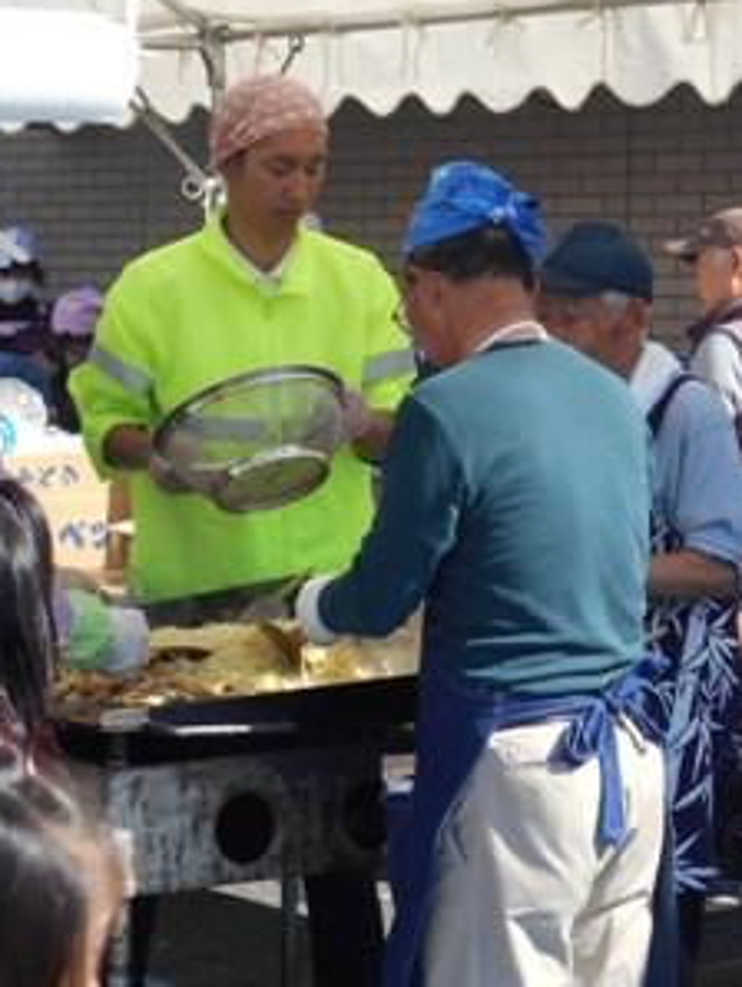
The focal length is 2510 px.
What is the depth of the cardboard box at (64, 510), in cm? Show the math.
Endpoints: (34, 448), (101, 571)
Physical size ≈ 37.9 cm
Size in pixels = √((101 - 34)² + (571 - 448)²) = 140 px
Distance = focal length · physical size / size in pixels = 2510 · 37.9 / 140 = 679.5 cm
